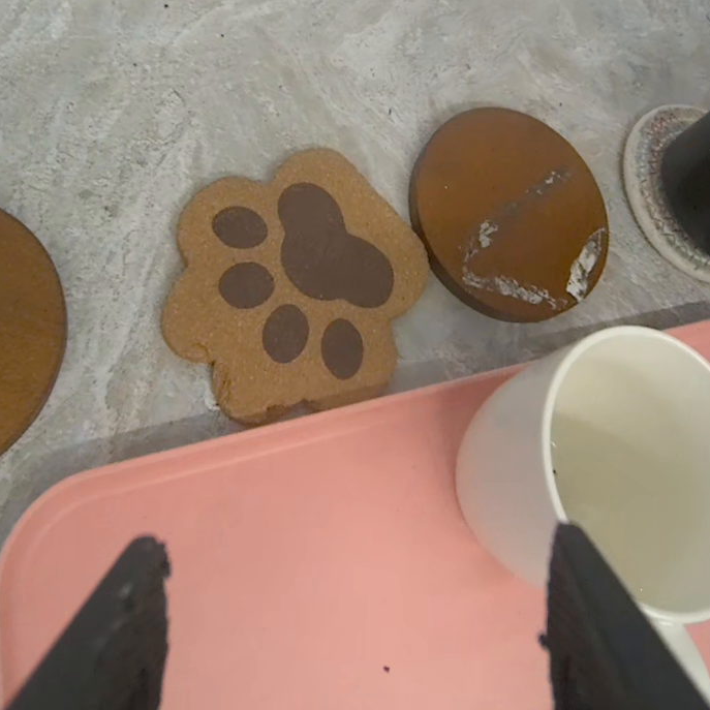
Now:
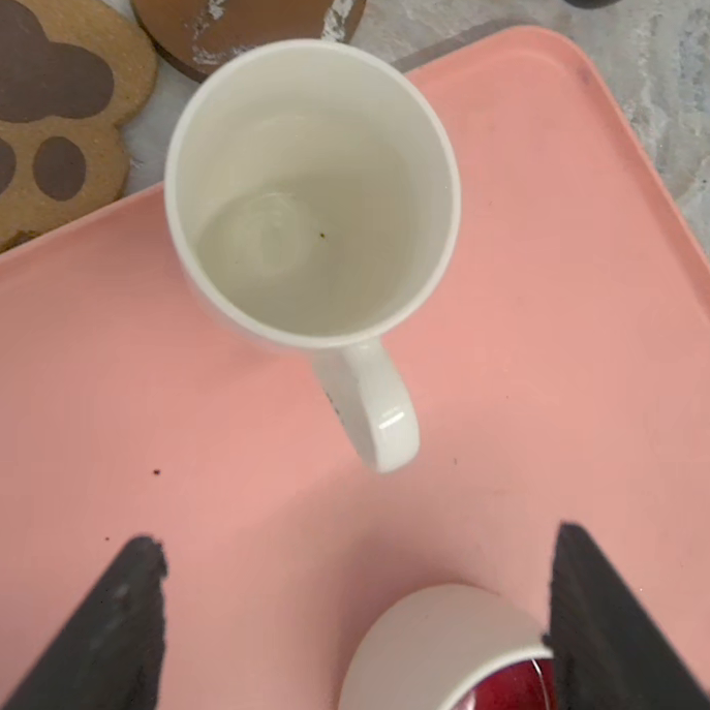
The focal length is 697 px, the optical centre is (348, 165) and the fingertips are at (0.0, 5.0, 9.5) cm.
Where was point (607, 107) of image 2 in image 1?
out of view
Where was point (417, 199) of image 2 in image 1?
[704, 491]
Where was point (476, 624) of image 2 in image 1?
out of view
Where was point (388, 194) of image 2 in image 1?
[661, 469]
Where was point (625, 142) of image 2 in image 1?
out of view
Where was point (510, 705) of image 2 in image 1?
out of view
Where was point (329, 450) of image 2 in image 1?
[537, 689]
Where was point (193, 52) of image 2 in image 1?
[463, 272]
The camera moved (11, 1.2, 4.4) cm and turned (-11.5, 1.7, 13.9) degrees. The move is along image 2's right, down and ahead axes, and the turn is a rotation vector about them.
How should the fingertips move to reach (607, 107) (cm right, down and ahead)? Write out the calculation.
Match in image 1: out of view, so can't triangulate
Estimated depth ≈ 31.5 cm
Right of the camera ≈ 11.7 cm
Down from the camera ≈ -2.4 cm
Offset = (right, down, depth) - fingertips = (11.7, -2.4, 31.5) - (0.0, 5.0, 9.5) = (11.7, -7.4, 22.0) cm
Between the fingers? no
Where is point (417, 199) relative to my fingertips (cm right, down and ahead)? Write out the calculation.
Match in image 1: (704, 491)
Lens distortion: small
Without the rotation = (704, 491) rotated by (11.5, -1.7, -13.9) degrees = (706, 248)
Shift in x = 706 - 417 = 289 px
Pixels from centre = 706 - 348 = 358 px
Depth = (focal length · move right - pixels from centre · move ahead) / shift = (697 · 11 - 358 · 4.4) / 289 = (7667 - 1575.2) / 289 = 6091.8 / 289 = 21.1 cm
Right of the camera = (x - centre x) · depth / focal length = (417 - 348) · 21.1 / 697 = 2.1 cm
Down from the camera = (y - centre y) · depth / focal length = (199 - 165) · 21.1 / 697 = 1.0 cm
Offset = (right, down, depth) - fingertips = (2.1, 1.0, 21.1) - (0.0, 5.0, 9.5) = (2.1, -4.0, 11.6) cm
Between the fingers? no
